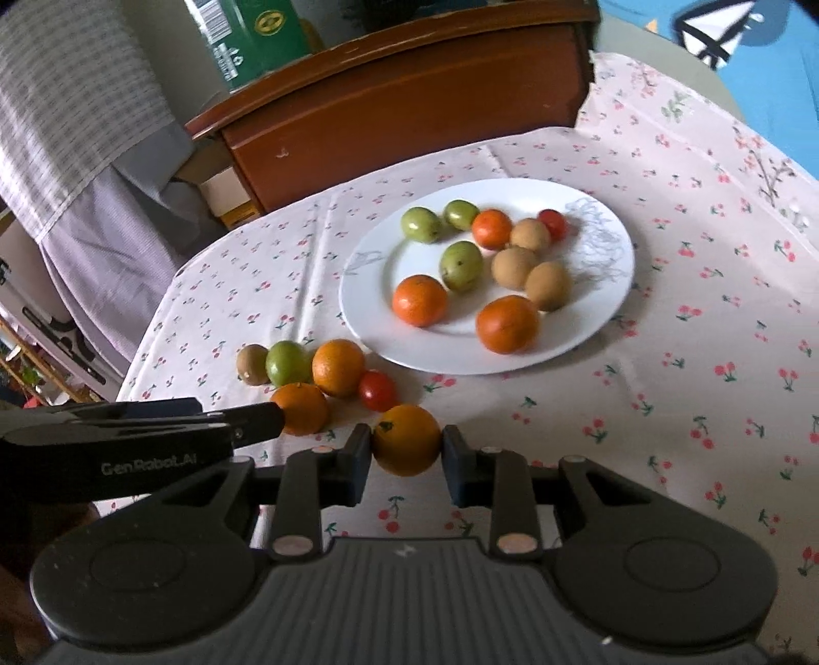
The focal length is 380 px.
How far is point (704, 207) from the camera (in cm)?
21.6
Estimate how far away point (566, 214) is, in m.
0.254
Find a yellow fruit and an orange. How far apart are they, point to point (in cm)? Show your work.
Yellow fruit: pixel (339, 358), depth ≈ 20.7 cm
Orange: pixel (408, 433), depth ≈ 13.5 cm
Difference in the image plane ≈ 4.4 cm
Depth difference = 20.7 − 13.5 = 7.2 cm
Distance = √(difference in the image plane² + depth difference²) = √(4.4² + 7.2²) = 8.4 cm
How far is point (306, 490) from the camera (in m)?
0.074
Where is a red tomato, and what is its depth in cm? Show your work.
Pixel: (376, 389)
Edges: (361, 399), (393, 382)
Apparent span = √((393 − 361)² + (399 − 382)²) = 36 px
Physical span ≈ 1.9 cm
Distance from the camera = focal length × physical span / apparent span = 380 × 1.9 / 36 = 20.1 cm
